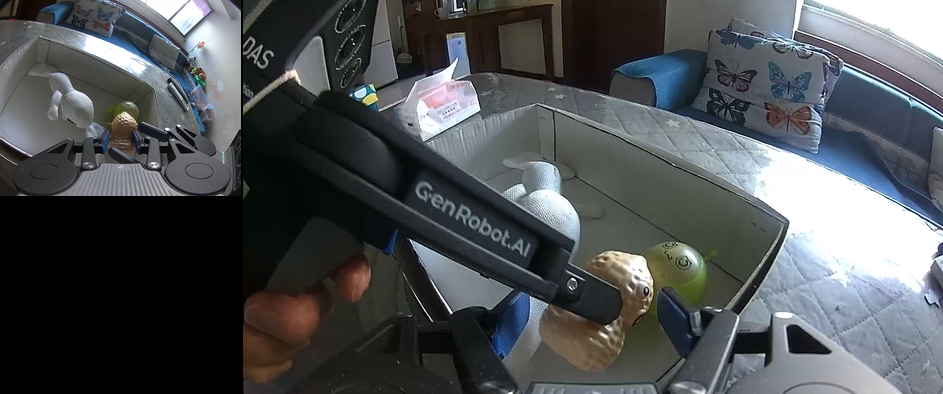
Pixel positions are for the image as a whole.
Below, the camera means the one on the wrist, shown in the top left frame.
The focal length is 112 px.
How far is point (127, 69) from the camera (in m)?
0.36
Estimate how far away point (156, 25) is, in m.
1.66
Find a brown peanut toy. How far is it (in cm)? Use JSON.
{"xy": [124, 131], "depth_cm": 14.9}
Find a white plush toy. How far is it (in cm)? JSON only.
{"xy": [71, 102], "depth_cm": 14.3}
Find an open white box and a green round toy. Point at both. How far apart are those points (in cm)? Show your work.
Open white box: pixel (93, 60), depth ~ 19.4 cm
Green round toy: pixel (129, 108), depth ~ 19.9 cm
Offset across the image ~ 11.1 cm
Depth offset = 19.9 - 19.4 = 0.5 cm
Total distance = sqrt(offset across the image**2 + depth offset**2) = sqrt(11.1**2 + 0.5**2) = 11.1 cm
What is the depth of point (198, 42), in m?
1.81
